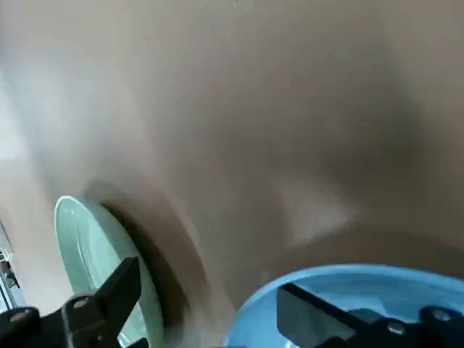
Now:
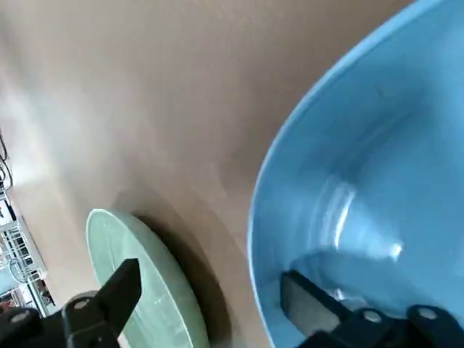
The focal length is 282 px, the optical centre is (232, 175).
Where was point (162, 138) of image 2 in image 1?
[134, 137]
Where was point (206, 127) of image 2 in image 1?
[174, 133]
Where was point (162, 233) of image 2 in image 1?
[128, 224]
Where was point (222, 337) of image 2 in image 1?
[176, 324]
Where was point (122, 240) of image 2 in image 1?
[89, 229]
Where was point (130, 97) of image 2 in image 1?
[108, 94]
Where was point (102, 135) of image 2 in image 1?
[78, 124]
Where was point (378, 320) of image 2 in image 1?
on the gripper
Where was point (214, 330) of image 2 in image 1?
[169, 317]
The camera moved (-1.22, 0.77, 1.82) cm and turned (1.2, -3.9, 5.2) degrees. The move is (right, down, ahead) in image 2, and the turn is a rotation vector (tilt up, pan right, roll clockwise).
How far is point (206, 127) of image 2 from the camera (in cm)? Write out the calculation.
In image 1: (174, 133)
Lens distortion: small
Corrected for the turn = (174, 133) rotated by (-1.2, 3.9, -5.2) degrees = (191, 144)
Disparity in y = 144 − 127 = 17 px
Pixels from centre = 144 − 175 = -31 px
Depth = (focal length × move down − pixels from centre × move ahead) ÷ disparity = (282 × 0.77 − (-31) × 1.82) ÷ 17 = (217.14 − (-56.42)) ÷ 17 = 273.56 ÷ 17 = 16.1 cm
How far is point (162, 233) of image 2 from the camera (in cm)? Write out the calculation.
In image 1: (128, 224)
Lens distortion: small
Corrected for the turn = (128, 224) rotated by (-1.2, 3.9, -5.2) degrees = (154, 237)
Disparity in x = 154 − 162 = -8 px, too small to triangulate
Estimated depth ≈ 24.1 cm
